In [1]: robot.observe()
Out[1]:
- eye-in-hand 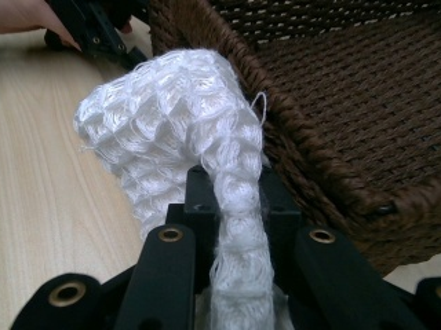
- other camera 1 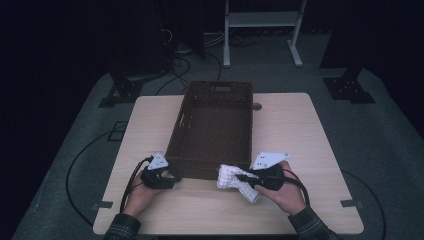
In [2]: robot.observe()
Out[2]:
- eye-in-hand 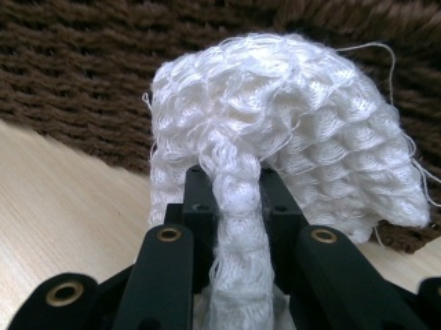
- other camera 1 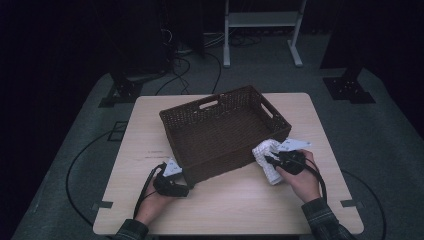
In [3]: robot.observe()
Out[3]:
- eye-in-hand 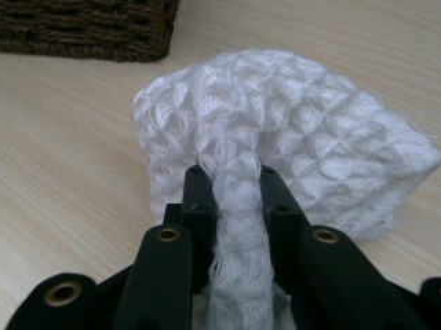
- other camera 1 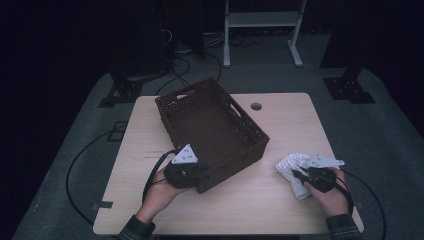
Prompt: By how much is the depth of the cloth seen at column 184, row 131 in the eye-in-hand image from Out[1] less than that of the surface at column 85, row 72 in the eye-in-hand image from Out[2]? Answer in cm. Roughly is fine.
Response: 4cm

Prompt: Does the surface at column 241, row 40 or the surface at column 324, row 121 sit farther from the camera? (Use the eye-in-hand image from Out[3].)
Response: the surface at column 241, row 40

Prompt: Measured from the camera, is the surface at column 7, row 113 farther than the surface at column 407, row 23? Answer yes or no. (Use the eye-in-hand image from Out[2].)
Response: yes

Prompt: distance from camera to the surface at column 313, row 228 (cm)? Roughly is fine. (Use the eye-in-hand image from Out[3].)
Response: 7cm

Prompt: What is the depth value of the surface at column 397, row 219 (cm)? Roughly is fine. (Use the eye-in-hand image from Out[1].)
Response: 8cm

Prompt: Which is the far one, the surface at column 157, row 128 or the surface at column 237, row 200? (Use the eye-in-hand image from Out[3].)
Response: the surface at column 157, row 128

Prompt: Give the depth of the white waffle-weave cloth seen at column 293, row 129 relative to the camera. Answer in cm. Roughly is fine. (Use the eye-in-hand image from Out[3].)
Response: 10cm

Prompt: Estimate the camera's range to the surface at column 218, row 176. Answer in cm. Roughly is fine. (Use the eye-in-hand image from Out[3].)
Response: 9cm

